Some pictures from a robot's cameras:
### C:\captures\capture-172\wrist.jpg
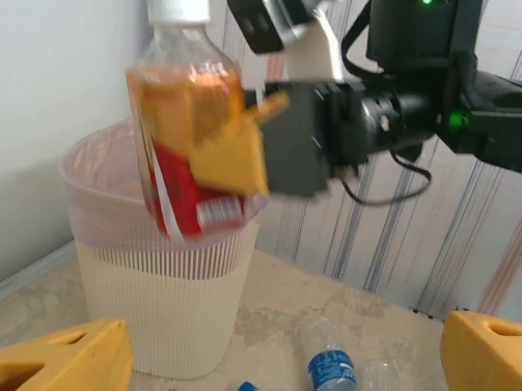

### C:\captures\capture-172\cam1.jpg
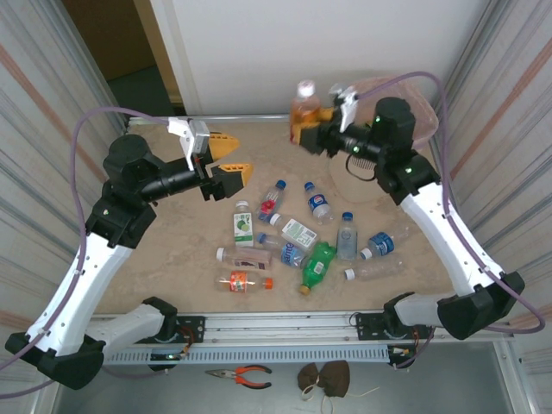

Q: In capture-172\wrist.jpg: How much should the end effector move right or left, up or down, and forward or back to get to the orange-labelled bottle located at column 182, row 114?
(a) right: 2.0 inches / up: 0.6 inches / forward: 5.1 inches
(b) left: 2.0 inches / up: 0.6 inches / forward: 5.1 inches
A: (b)
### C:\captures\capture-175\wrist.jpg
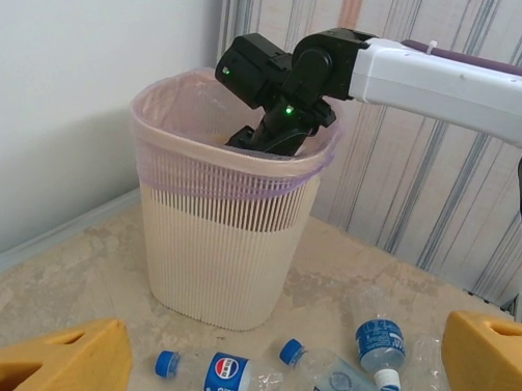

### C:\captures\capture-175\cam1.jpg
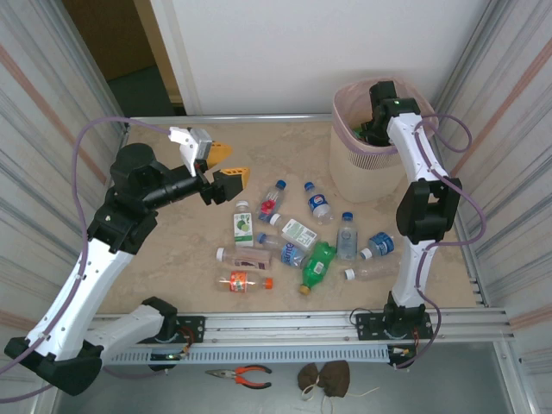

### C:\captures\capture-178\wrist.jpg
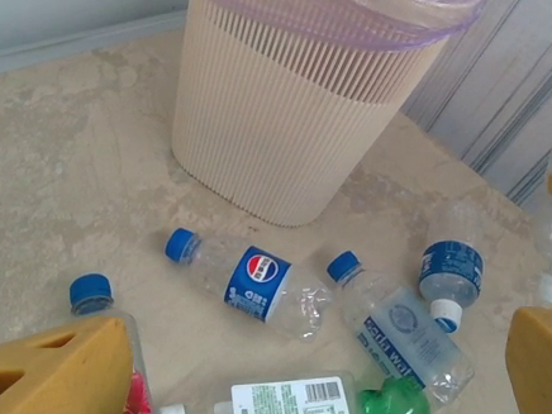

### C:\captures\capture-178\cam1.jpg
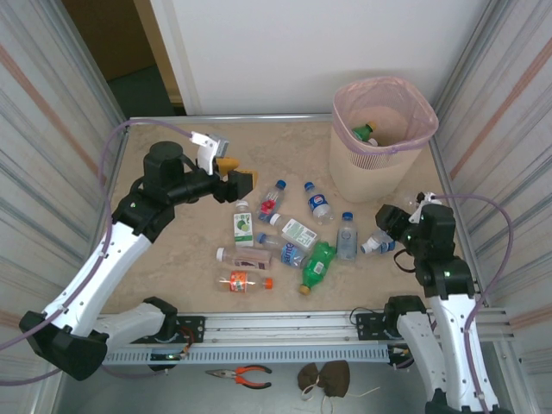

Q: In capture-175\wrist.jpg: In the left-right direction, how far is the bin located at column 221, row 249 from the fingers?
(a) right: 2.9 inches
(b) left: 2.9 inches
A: (b)
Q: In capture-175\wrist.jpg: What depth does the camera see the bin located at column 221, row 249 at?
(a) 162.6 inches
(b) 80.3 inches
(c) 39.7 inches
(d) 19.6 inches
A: (d)
